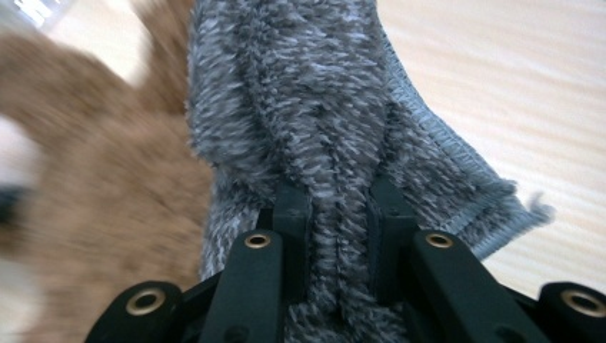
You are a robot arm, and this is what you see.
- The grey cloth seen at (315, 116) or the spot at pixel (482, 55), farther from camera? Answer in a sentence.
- Of the grey cloth seen at (315, 116) and the spot at pixel (482, 55), the more distant from the viewpoint is the spot at pixel (482, 55).
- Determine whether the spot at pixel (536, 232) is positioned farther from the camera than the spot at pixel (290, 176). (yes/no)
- yes
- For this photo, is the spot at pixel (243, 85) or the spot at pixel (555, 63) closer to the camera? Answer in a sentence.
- Between the spot at pixel (243, 85) and the spot at pixel (555, 63), the one that comes first in depth is the spot at pixel (243, 85).
